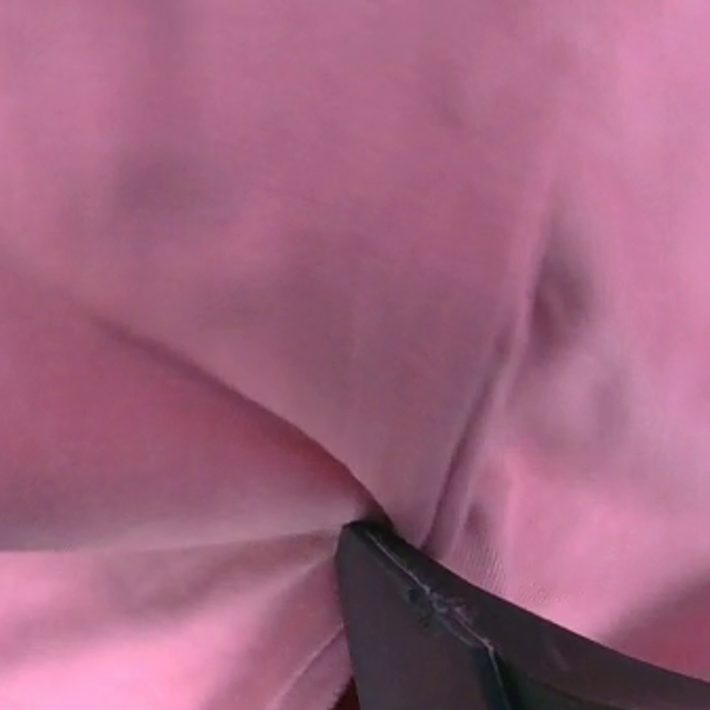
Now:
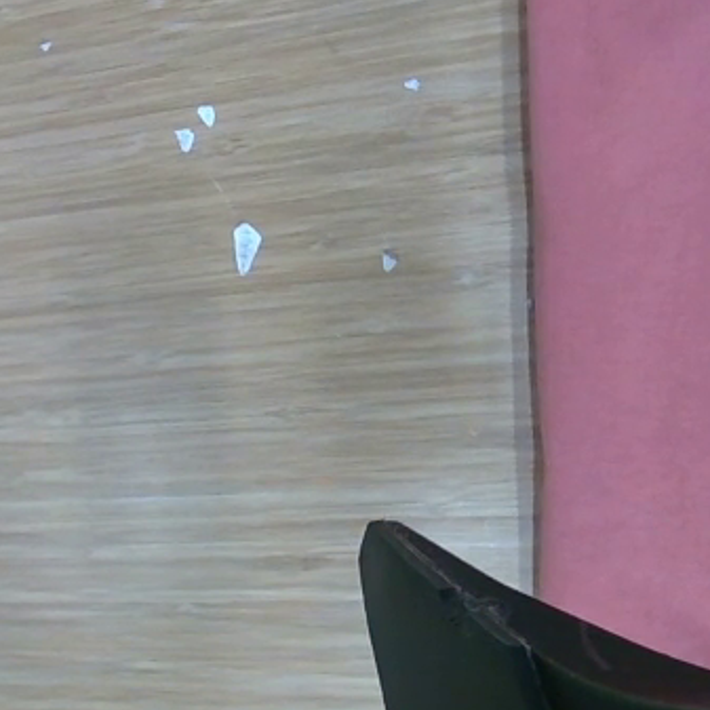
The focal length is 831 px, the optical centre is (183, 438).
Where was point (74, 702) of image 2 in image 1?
out of view
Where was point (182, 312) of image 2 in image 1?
out of view
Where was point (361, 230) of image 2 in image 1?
out of view
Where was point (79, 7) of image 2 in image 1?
out of view
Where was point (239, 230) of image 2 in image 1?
out of view
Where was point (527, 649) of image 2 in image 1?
on the gripper
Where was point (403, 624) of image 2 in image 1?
on the gripper
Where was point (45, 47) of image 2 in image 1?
out of view
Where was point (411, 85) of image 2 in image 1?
out of view
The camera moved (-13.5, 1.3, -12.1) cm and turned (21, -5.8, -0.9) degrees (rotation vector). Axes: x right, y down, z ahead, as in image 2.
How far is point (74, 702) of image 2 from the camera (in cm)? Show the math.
In image 1: out of view, so can't triangulate
Depth: about 31.8 cm
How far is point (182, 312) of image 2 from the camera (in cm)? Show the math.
In image 1: out of view, so can't triangulate
Depth: about 28.4 cm
